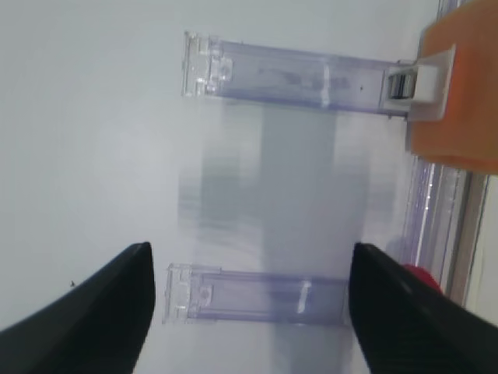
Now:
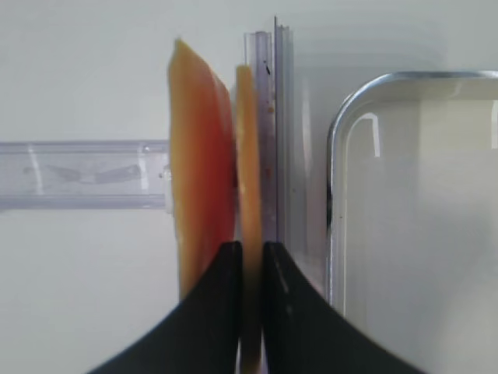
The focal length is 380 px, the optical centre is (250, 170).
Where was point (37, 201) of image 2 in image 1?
[263, 96]
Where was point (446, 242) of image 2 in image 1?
out of view
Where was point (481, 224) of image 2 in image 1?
out of view
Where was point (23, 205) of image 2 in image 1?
[251, 98]
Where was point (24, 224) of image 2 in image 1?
[248, 113]
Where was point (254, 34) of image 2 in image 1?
out of view
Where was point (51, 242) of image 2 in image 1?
[267, 130]
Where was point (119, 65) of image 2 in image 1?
out of view
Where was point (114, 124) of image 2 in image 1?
[335, 44]
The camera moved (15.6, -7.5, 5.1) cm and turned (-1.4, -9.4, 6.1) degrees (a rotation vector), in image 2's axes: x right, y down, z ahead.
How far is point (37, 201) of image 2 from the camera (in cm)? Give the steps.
Match in image 1: (263, 96)
Lens distortion: small
With the camera's turn undone = (263, 96) rotated by (1.4, 9.4, -6.1) degrees = (318, 81)
Disparity in x = 318 − 37 = 281 px
Pixels from centre = 318 − 250 = 68 px
Depth = (focal length × move right − pixels from centre × move ahead) ÷ disparity = (380 × 15.6 − 68 × 5.1) ÷ 281 = (5928 − 346.8) ÷ 281 = 5581.2 ÷ 281 = 19.9 cm
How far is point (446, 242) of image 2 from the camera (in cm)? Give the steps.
Match in image 1: out of view, so can't triangulate
Depth ≈ 18.8 cm
